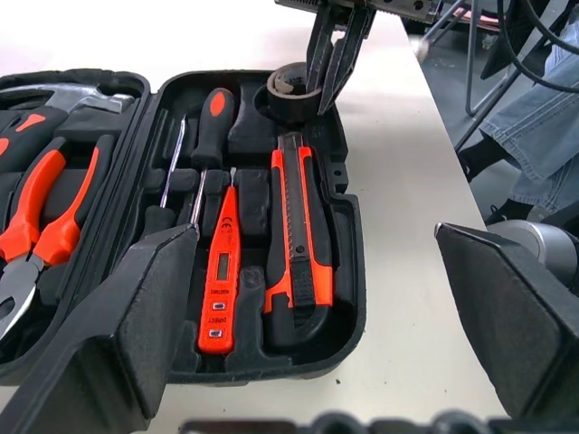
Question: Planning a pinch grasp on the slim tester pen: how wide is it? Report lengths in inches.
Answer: 0.7 in.

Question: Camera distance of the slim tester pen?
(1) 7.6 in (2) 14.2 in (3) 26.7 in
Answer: (1)

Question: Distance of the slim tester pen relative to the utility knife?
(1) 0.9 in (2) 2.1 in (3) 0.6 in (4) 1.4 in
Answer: (2)

